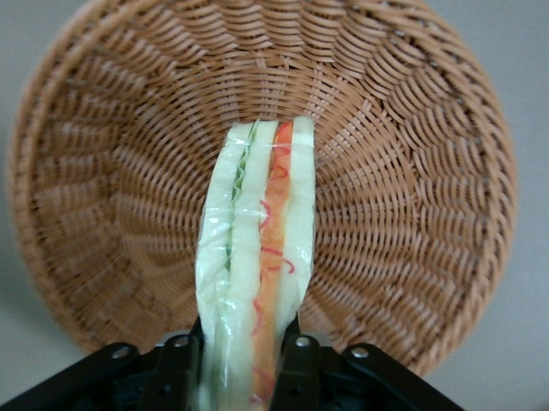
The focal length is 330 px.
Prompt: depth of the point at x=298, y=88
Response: Roughly 20.7 cm.

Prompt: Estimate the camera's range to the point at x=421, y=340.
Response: Roughly 21.9 cm.

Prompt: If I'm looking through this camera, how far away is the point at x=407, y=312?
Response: Roughly 23.1 cm.

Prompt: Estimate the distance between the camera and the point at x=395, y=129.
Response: Roughly 21.3 cm.

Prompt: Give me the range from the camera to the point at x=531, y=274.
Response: Roughly 25.0 cm.

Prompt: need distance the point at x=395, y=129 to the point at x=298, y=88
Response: Roughly 6.7 cm.

